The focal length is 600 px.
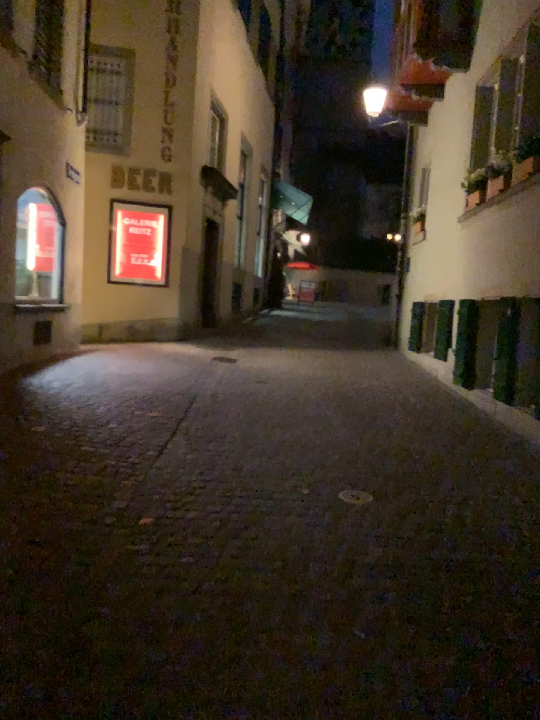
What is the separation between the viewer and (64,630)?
2.20m

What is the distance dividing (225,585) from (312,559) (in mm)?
472

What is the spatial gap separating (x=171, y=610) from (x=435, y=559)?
4.22ft

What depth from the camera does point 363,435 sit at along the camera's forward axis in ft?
16.3

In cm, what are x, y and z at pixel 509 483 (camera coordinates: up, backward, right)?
(-89, -406, 162)

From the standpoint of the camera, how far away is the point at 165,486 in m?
3.71

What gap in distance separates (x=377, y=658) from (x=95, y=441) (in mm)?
2942

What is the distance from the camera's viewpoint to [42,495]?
3.32 m

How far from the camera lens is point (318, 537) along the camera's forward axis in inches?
121

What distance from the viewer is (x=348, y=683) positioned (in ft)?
6.39

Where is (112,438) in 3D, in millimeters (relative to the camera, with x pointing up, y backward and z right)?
(-653, -4543, -1180)

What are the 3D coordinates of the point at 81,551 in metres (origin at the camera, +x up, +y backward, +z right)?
(-0.93, -2.80, -0.87)

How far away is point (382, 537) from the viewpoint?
3.12m

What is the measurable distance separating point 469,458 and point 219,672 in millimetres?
3074

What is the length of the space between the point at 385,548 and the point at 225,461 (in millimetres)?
1519

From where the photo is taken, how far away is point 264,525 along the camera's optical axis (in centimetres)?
318

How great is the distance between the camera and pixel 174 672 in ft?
6.57
